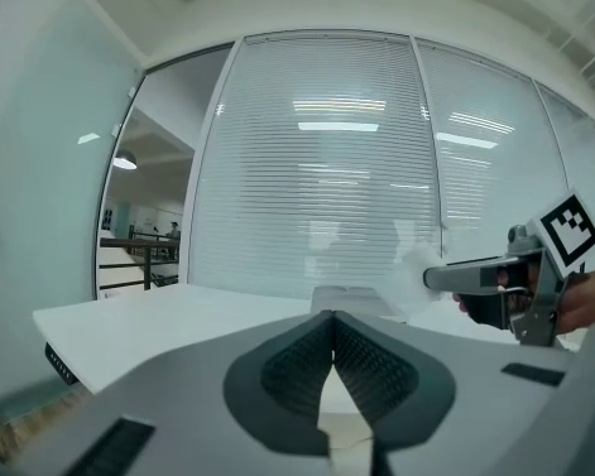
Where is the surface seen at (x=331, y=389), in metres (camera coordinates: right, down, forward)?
(0.044, 0.236, 0.256)

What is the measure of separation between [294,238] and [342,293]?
0.313 m

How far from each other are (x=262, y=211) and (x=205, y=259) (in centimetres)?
33.2

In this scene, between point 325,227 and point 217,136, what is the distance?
68.0 cm

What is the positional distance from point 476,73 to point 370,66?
0.708 meters

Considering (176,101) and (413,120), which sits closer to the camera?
(413,120)

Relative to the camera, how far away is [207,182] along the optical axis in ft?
2.729

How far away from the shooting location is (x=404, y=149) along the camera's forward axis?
0.672 meters

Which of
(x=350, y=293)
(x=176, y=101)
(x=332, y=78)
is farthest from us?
(x=176, y=101)

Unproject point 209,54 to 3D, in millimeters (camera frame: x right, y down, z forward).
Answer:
(-672, -1224, 938)

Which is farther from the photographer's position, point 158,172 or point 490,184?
point 158,172

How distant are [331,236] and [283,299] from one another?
0.992 ft

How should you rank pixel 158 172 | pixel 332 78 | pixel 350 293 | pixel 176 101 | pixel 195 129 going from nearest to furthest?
pixel 350 293 < pixel 332 78 < pixel 176 101 < pixel 195 129 < pixel 158 172

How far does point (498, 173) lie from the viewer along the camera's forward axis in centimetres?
57.3

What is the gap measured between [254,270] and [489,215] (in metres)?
1.054

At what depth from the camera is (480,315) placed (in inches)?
5.92

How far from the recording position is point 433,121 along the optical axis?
0.636 meters

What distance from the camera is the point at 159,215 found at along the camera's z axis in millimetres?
3323

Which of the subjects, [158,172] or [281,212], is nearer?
[281,212]

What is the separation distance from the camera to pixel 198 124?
6.576ft

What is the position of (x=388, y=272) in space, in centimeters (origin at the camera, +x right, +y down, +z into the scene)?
(34.4, 13.8, 67.7)

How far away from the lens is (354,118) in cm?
71.8

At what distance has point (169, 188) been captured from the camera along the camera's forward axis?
322.3cm
